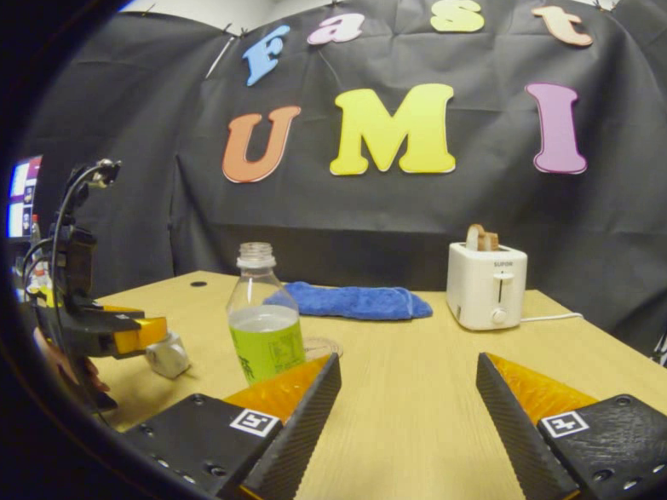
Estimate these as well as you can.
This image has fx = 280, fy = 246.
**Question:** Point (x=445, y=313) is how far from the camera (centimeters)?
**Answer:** Around 55 centimeters.

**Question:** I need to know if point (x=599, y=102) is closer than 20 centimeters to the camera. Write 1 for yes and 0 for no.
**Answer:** 0

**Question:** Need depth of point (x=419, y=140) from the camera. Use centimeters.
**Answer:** Around 66 centimeters.

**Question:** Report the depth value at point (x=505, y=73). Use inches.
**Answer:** Around 20 inches.

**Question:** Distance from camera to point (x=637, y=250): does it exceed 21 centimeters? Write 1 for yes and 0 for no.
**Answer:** 1

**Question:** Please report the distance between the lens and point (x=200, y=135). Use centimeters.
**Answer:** Around 103 centimeters.

